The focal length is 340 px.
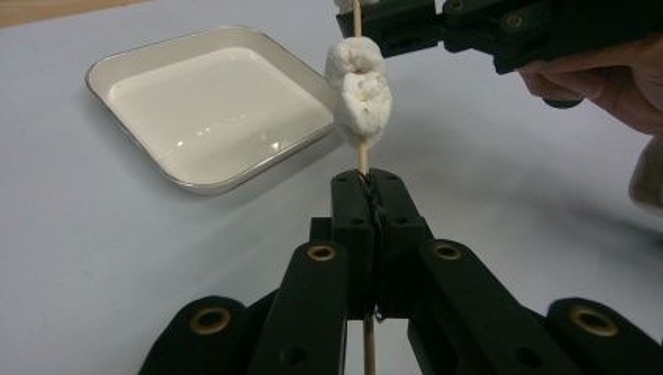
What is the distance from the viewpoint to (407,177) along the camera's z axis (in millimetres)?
259

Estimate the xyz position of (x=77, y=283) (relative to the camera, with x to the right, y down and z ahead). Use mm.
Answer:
(-128, 48, 170)

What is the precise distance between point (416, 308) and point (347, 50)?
73 mm

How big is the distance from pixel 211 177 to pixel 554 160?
295mm

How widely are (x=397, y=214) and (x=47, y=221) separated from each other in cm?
20.3

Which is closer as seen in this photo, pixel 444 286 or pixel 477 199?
pixel 444 286

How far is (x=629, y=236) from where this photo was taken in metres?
0.27

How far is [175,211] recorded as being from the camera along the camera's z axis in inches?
8.06

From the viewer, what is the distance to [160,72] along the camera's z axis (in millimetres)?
277

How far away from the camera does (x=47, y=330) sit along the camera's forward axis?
156mm

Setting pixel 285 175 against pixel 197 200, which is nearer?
pixel 197 200

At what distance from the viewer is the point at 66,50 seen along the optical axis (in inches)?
10.88

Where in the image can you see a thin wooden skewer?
(361,160)

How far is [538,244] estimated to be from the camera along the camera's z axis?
243 mm

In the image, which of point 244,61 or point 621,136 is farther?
point 621,136

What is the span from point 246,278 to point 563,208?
250mm

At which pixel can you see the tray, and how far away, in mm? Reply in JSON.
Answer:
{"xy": [194, 186], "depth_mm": 198}

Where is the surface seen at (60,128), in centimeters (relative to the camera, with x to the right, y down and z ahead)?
(-18.3, -4.0, 22.7)

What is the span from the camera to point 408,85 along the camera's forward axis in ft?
1.11
